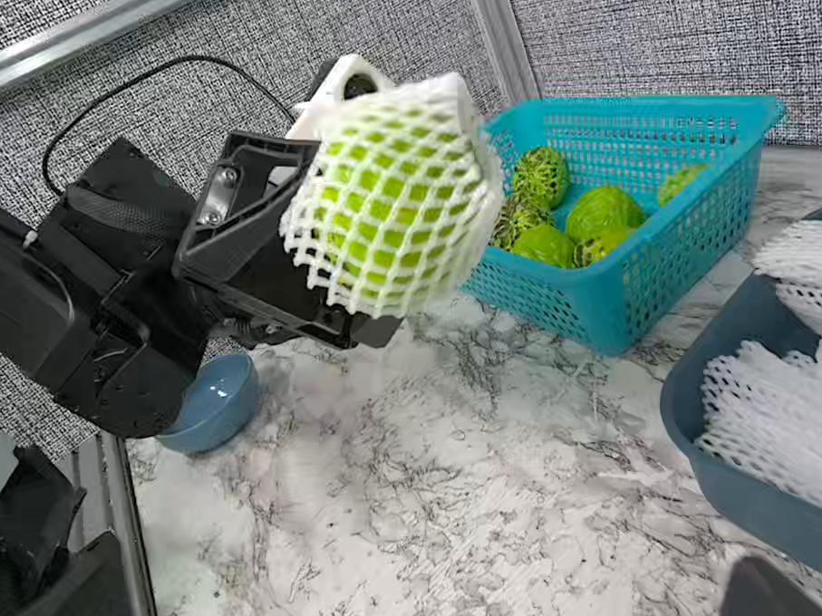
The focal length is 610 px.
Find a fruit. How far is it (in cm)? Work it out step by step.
Position in the image: (604, 209)
Edge pixels: (566, 221), (635, 202)
Apparent size = √((635 − 566)² + (221 − 202)²) = 72 px
True size ≈ 6.6 cm
Depth = focal length × true size ÷ apparent size = 610 × 6.6 ÷ 72 = 55.9 cm
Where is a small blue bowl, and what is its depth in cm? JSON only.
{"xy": [217, 409], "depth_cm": 62.0}
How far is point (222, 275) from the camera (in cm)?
25.5
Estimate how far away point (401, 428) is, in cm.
54.6
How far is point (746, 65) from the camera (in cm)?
66.6
